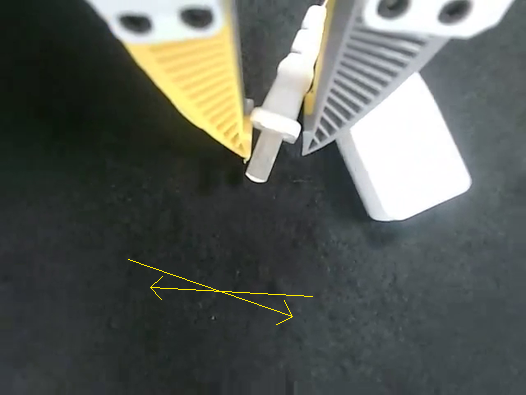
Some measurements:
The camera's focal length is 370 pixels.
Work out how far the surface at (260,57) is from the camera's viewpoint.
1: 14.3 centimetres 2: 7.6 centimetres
1
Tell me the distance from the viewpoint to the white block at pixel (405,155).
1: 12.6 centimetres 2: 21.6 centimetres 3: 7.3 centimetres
1
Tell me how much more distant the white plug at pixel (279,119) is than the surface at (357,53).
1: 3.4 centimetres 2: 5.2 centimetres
1
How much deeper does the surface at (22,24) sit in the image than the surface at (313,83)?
2.1 centimetres
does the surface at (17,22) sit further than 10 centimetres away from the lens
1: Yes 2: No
1
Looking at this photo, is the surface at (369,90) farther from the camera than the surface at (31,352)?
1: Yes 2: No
2
